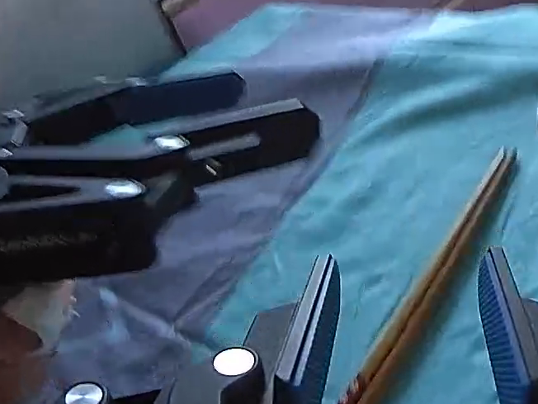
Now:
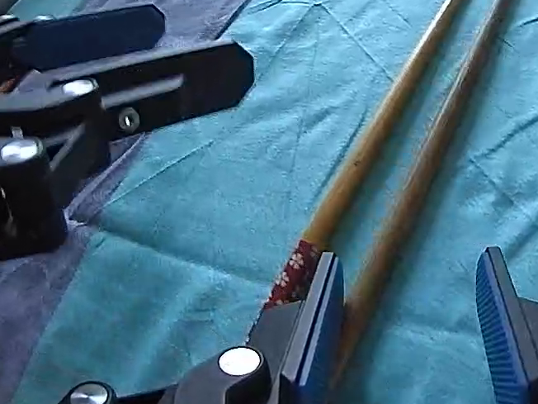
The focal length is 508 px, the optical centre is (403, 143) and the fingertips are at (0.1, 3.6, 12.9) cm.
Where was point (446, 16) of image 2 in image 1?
[476, 201]
